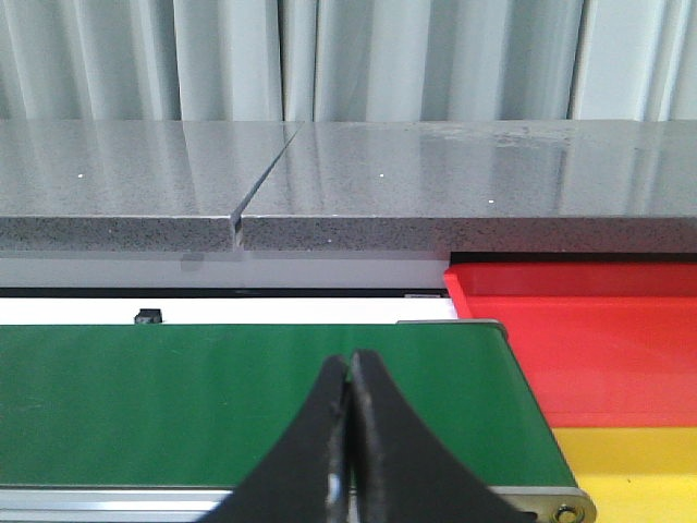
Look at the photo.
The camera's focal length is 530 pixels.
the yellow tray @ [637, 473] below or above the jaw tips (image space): below
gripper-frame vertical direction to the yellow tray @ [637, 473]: down
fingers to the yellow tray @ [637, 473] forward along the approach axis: 17.5 cm
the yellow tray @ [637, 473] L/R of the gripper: right
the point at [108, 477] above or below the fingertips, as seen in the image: below
